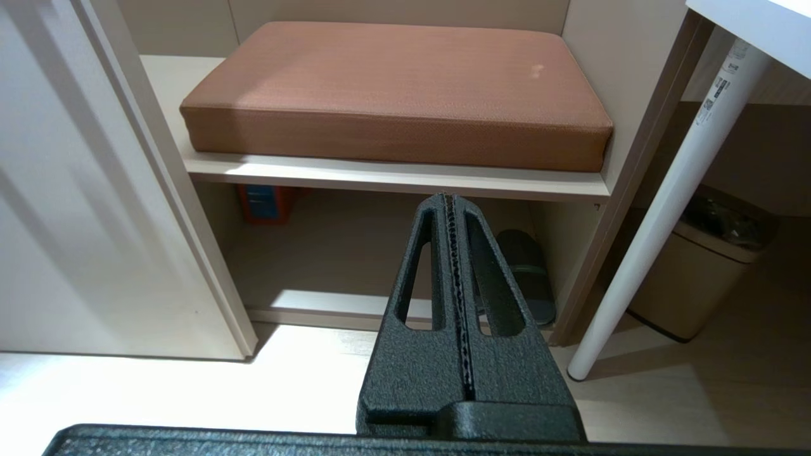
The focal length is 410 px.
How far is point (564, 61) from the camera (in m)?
0.77
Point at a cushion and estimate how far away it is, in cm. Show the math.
Location: (399, 89)
Endpoints: (200, 82), (601, 103)
Apparent size = sqrt((601 - 200)^2 + (103 - 82)^2) = 402 px
True size ≈ 65.8 cm
Depth = focal length * true size / apparent size = 410 * 65.8 / 402 = 67.1 cm
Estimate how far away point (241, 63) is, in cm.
73.7
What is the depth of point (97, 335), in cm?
80.8
